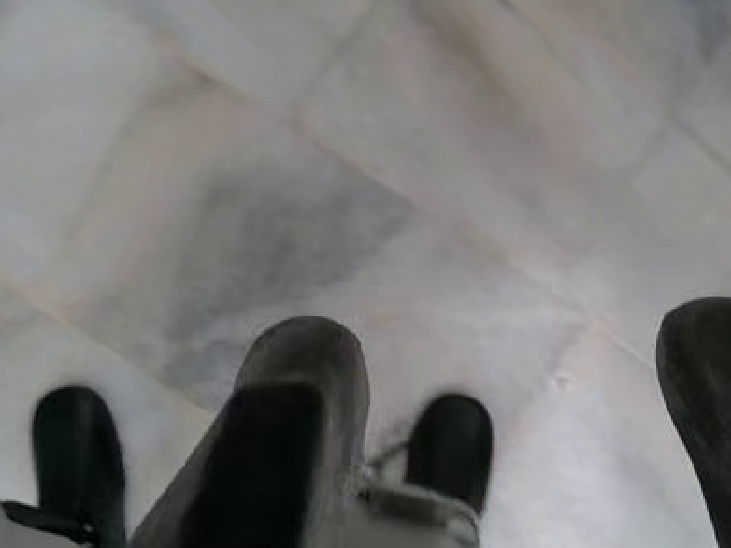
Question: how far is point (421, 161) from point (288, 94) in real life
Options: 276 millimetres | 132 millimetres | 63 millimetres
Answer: 132 millimetres

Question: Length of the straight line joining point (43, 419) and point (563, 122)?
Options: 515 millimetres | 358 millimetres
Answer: 515 millimetres

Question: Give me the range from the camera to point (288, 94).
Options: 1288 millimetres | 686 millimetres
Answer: 686 millimetres

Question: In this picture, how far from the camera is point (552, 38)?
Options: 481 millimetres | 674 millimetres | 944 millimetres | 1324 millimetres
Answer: 674 millimetres

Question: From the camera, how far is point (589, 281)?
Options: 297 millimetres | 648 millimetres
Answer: 648 millimetres

